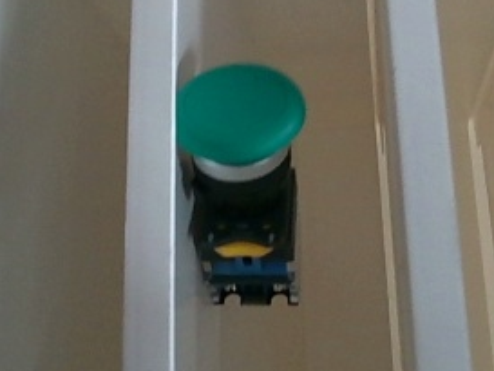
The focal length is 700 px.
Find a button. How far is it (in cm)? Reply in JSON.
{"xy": [237, 105], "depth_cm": 19.2}
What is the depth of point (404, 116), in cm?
17.9
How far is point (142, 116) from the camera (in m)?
0.183
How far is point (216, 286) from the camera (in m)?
0.210
